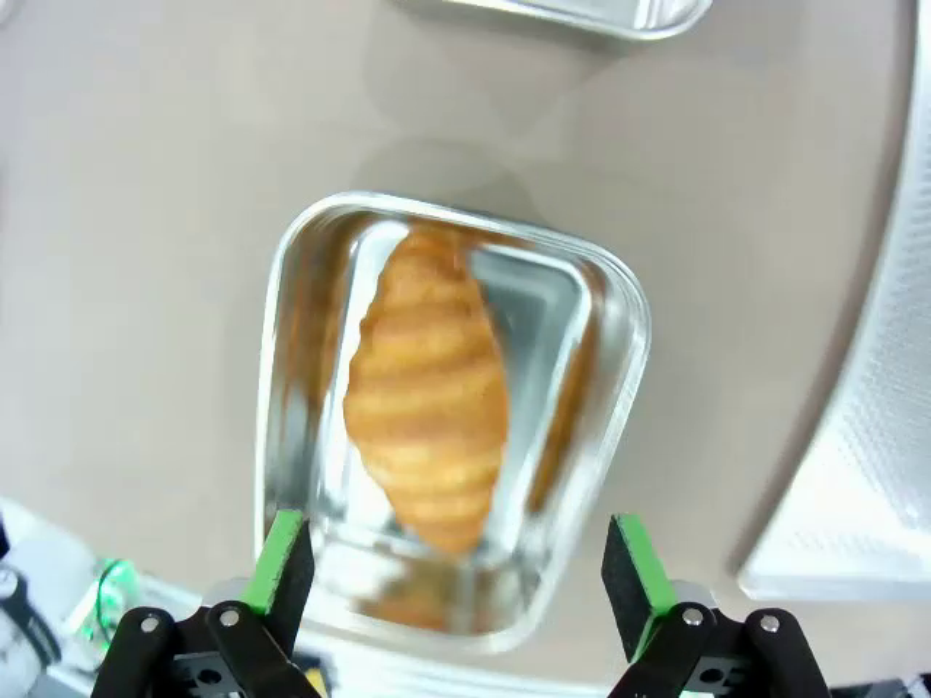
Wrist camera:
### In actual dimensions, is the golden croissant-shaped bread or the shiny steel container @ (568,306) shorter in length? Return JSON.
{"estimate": "golden croissant-shaped bread"}

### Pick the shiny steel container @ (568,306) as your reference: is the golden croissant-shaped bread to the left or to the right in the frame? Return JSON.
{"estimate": "left"}

